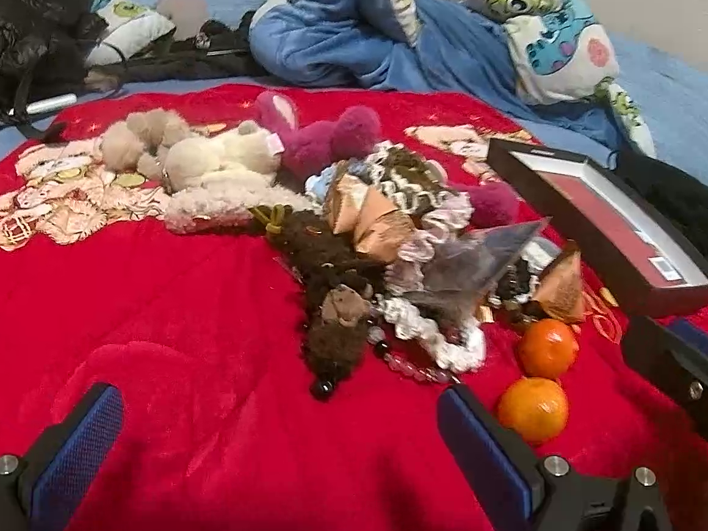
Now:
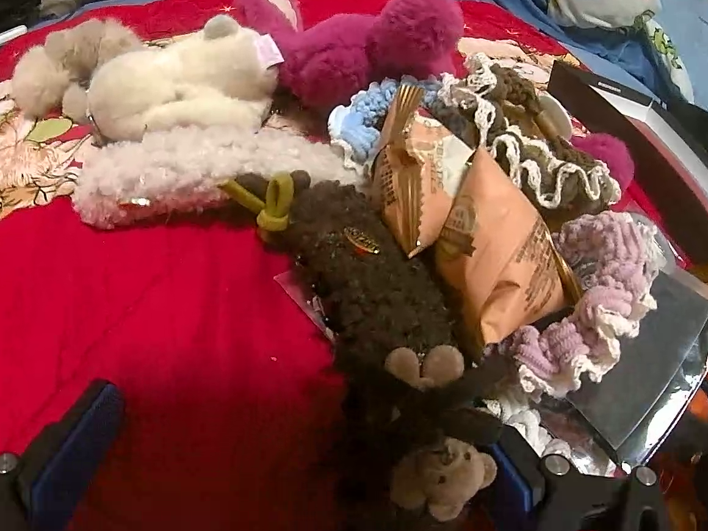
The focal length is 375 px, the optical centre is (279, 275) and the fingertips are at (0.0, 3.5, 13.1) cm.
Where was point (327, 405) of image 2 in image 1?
[298, 309]
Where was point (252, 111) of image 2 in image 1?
[265, 179]
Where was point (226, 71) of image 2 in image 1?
[250, 155]
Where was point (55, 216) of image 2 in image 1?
[147, 226]
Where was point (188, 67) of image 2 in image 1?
[229, 151]
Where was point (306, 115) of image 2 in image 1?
[294, 181]
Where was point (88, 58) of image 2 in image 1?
[156, 136]
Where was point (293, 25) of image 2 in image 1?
[291, 127]
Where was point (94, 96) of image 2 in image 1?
[170, 161]
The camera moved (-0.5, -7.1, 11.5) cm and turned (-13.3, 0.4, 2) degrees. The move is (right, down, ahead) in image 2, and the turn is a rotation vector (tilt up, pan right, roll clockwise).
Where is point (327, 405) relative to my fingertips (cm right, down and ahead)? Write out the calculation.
In image 1: (298, 309)
Lens distortion: small
Corrected for the turn = (298, 309) rotated by (13.3, -0.4, -2) degrees = (295, 221)
Disparity in y = 221 − 405 = -184 px
Pixels from centre = 221 − 275 = -54 px
Depth = (focal length × move down − pixels from centre × move ahead) / disparity = (375 × (-7.1) − (-54) × 11.5) / (-184) = (-2662.5 − (-621)) / (-184) = -2041.5 / (-184) = 11.1 cm
Right of the camera ≈ 1.5 cm
Down from the camera ≈ 4.1 cm
Offset = (right, down, depth) − fingertips = (1.5, 4.1, 11.1) − (0.0, 3.5, 13.1) = (1.5, 0.6, -2.0) cm
If I closed now, would that point be between the fingertips? yes
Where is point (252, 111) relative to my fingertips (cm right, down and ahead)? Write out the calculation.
In image 1: (265, 179)
Lens distortion: too large to triangulate
Depth ≈ 18.1 cm
Right of the camera ≈ -1.4 cm
Down from the camera ≈ -8.5 cm
Offset = (right, down, depth) − fingertips = (-1.4, -8.5, 18.1) − (0.0, 3.5, 13.1) = (-1.4, -12.0, 5.0) cm
If I closed now, would that point be between the fingertips? no
